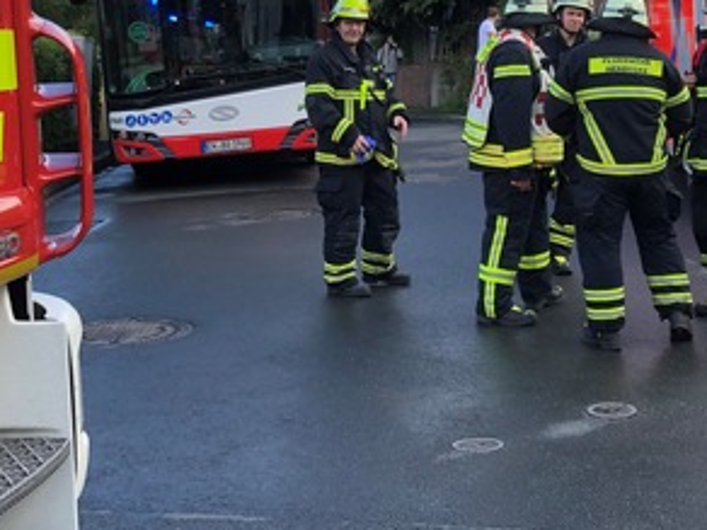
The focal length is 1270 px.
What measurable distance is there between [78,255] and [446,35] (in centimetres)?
2049

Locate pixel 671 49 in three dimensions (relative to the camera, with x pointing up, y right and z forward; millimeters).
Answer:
(1888, 2772, 11138)

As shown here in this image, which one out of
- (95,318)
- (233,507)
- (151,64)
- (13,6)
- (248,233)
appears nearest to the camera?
(13,6)

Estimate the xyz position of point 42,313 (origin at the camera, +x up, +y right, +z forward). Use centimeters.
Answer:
(-10, -67, 270)

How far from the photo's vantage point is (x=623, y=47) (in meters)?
6.55

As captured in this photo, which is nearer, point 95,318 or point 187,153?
point 95,318

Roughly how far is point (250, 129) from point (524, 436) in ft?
30.3

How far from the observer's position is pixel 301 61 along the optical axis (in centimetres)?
1420

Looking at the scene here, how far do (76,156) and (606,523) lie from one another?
2.43 m

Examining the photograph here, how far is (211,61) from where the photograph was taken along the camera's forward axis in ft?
46.2

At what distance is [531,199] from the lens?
293 inches

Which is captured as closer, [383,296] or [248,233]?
[383,296]

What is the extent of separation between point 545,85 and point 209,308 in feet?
8.21

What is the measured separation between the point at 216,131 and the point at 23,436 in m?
11.8

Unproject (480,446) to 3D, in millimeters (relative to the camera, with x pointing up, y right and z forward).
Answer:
(-717, 503, 5229)

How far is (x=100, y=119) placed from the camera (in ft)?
53.4

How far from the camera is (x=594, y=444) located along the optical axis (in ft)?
17.2

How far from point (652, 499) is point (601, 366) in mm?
1837

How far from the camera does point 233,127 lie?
46.3 feet

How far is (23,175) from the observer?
2512 millimetres

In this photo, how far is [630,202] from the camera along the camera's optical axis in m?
6.71

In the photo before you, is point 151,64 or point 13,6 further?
point 151,64

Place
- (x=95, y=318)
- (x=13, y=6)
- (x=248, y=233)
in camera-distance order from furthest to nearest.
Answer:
(x=248, y=233) > (x=95, y=318) > (x=13, y=6)
